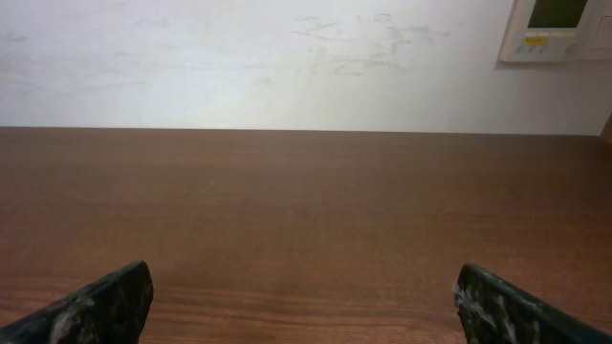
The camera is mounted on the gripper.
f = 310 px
As far as I can tell, the white wall at pixel [286, 57] is 56.1cm from the camera.
The small wall panel at pixel [560, 28] appears at a camera distance of 49.9cm.
Measured from the camera, the point at [366, 111] is 60.5cm away.
As far as I can tell, the point at [567, 204] is 41.4cm from the camera.
Out of the point at [184, 102] and the point at [233, 203], closest to the camera is the point at [233, 203].
The small wall panel at pixel [560, 28] and the white wall at pixel [286, 57] sit about 45.4cm from each other.
